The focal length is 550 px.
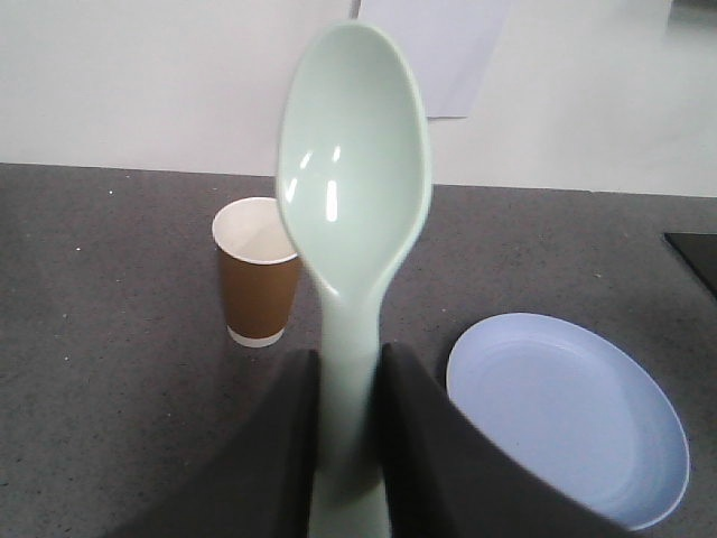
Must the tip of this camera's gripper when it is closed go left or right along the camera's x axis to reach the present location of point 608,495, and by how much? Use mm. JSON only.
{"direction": "right", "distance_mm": 224}

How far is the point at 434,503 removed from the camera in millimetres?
67

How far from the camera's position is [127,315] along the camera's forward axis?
0.555 metres

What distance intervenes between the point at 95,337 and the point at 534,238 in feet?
1.820

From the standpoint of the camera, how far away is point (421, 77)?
68.4 cm

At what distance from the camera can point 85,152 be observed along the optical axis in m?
0.712

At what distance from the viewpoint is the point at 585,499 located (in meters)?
0.478

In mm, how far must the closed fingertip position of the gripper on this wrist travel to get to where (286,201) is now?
44

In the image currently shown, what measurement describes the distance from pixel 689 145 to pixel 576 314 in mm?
392

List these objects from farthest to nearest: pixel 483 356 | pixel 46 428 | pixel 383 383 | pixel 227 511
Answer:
pixel 483 356 → pixel 46 428 → pixel 383 383 → pixel 227 511

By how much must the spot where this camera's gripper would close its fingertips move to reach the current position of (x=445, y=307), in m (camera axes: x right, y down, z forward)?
(0.112, 0.040, 0.513)

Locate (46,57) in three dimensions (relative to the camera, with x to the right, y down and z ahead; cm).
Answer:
(-33.1, -20.7, 62.2)

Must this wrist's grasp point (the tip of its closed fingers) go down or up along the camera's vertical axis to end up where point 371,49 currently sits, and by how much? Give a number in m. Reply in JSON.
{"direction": "up", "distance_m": 0.078}

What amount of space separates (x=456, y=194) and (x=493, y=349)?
0.976ft

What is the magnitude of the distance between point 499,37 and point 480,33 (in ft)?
0.100

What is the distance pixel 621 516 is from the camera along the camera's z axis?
1.524 ft

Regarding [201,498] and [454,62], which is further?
[454,62]

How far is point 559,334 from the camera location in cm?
60.0

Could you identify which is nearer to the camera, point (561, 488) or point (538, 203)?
point (561, 488)

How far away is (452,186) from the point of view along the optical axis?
832 millimetres

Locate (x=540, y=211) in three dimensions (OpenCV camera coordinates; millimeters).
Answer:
(283, -50, 819)

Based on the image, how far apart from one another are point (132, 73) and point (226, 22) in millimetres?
126

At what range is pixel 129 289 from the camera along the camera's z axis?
0.580m

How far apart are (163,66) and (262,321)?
0.336 m

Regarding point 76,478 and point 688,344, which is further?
point 688,344

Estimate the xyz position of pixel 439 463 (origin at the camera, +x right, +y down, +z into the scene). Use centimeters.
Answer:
(1.3, 2.9, 7.6)

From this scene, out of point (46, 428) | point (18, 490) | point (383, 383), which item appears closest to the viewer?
point (383, 383)
